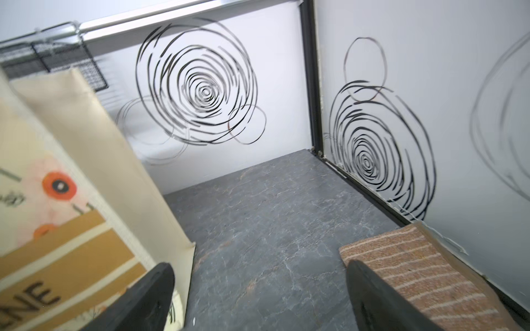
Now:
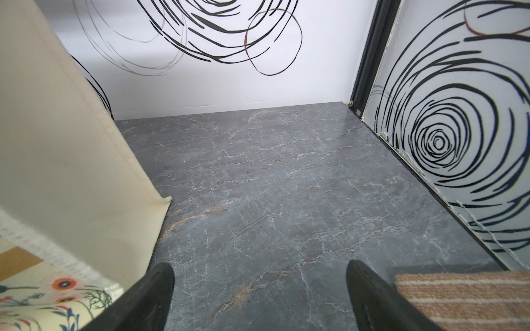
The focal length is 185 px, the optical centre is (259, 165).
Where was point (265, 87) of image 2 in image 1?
[248, 152]
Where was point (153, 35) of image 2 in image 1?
[166, 138]
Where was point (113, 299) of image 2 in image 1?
[173, 305]
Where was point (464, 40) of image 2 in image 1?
[353, 104]
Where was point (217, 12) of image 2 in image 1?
[207, 116]
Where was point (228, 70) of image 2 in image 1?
[220, 147]
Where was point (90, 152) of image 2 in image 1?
[154, 217]
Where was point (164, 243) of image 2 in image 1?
[196, 272]
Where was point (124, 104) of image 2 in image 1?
hidden
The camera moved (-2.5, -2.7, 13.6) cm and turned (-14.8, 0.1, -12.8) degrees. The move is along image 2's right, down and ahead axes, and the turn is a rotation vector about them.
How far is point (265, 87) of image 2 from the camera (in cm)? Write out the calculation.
Same point in image 1: (248, 152)
Lens distortion: small, but non-square pixels can throw off triangulation
Depth by eye ≈ 44.7 cm
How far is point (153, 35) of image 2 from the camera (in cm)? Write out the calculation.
Same point in image 1: (166, 138)
Lens distortion: small, but non-square pixels can throw off triangulation
Depth by eye ≈ 37.8 cm
